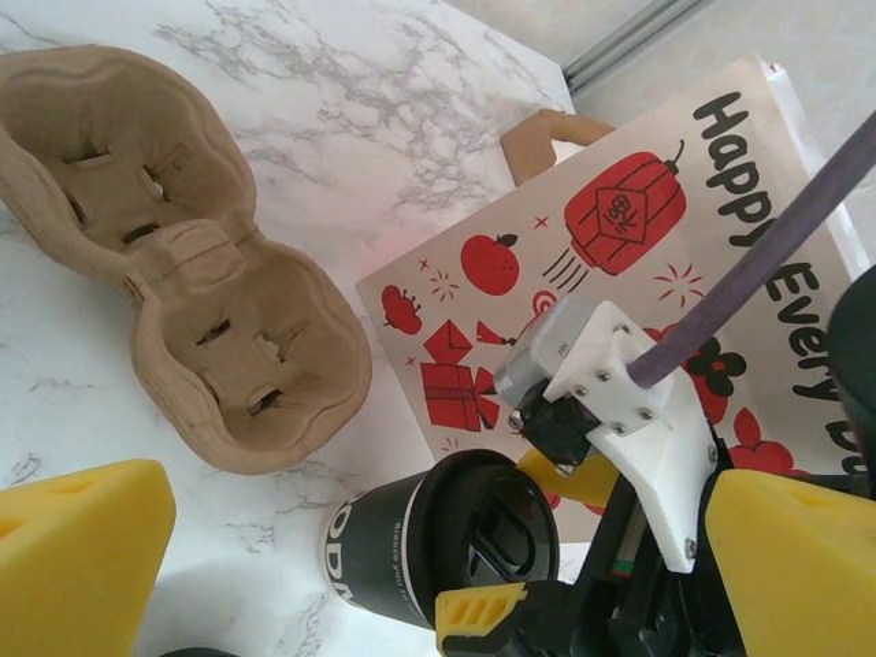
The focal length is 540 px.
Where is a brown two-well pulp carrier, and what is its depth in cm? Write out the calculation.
Pixel: (207, 262)
Edge pixels: (32, 52), (323, 441)
Apparent size = sqrt((323 - 32)^2 + (441 - 52)^2) = 486 px
True size: about 21.3 cm
Distance = focal length * true size / apparent size = 540 * 21.3 / 486 = 23.7 cm
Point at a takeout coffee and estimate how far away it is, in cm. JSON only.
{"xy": [390, 549], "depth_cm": 24.5}
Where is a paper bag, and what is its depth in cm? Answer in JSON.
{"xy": [643, 205], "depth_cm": 24.9}
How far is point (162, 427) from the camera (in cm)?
27.2
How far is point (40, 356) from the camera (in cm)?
24.6
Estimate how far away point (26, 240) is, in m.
0.258
